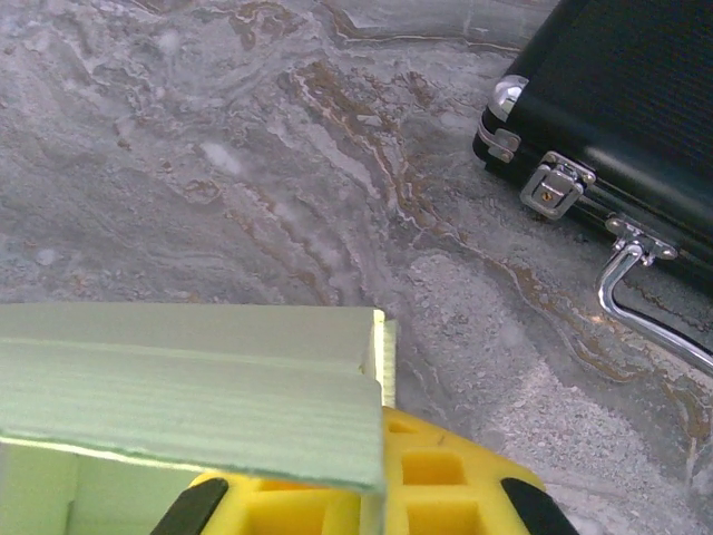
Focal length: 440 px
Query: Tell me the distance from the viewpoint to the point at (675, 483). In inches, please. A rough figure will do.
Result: It's roughly 8 in from the lens.
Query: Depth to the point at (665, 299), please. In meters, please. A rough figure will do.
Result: Roughly 0.23 m from the viewpoint.
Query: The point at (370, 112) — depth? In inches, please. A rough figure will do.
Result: The depth is 11 in.
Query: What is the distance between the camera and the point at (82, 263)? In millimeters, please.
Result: 245 mm or so.
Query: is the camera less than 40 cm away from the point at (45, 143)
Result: yes
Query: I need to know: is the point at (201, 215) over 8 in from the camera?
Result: yes
